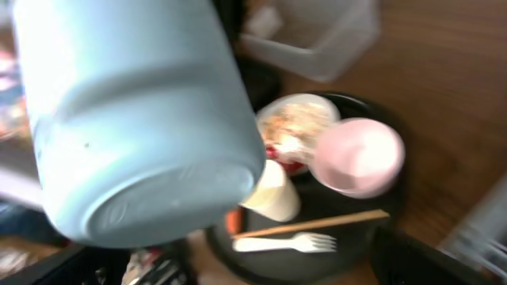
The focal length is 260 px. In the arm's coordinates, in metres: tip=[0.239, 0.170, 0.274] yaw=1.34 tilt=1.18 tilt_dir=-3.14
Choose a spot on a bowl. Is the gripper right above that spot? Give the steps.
Bowl: at (356, 154)
Going straight down, the gripper lands at: (250, 236)
Offset right in the picture ≈ 0.034 m
Offset up in the picture ≈ 0.210 m
Picture right, in the arm's axes = (cos(yaw), sin(yaw)) = (cos(1.34), sin(1.34)) = (0.229, 0.973)
Picture up, in the arm's axes = (-sin(yaw), cos(yaw)) = (-0.973, 0.229)
Move = offset right * picture right + offset up * picture up = 0.034 * (0.229, 0.973) + 0.210 * (-0.973, 0.229) = (-0.197, 0.081) m
Goal = tip + move = (0.239, 0.170) + (-0.197, 0.081) = (0.042, 0.251) m
Distance to move = sqrt((-0.197)^2 + 0.081^2) = 0.213 m
Lined up (within 0.02 m)? 0.213 >= 0.02, so no
